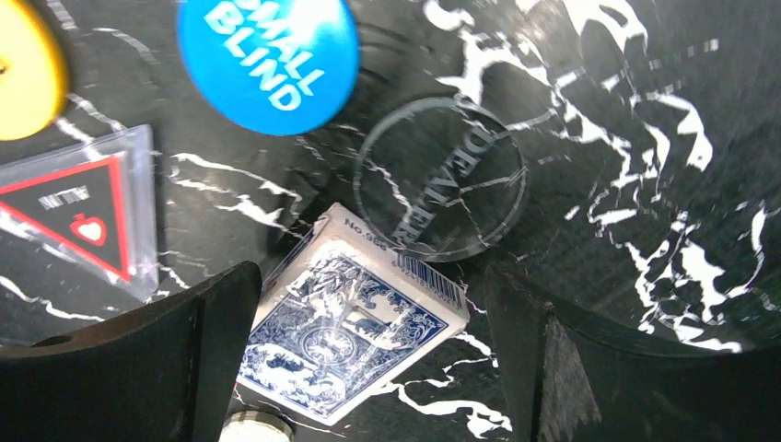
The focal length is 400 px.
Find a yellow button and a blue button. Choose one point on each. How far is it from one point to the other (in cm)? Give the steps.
Yellow button: pixel (23, 74), depth ≈ 11.7 cm
Blue button: pixel (267, 55), depth ≈ 11.3 cm
Gap in the image plane ≈ 7.3 cm
Depth gap = 11.7 − 11.3 = 0.4 cm
Distance = √(gap in the image plane² + depth gap²) = √(7.3² + 0.4²) = 7.3 cm
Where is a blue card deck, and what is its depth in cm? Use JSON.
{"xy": [355, 331], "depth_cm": 15.2}
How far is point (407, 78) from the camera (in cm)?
12.2
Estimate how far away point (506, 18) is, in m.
0.113
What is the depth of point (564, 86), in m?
0.123
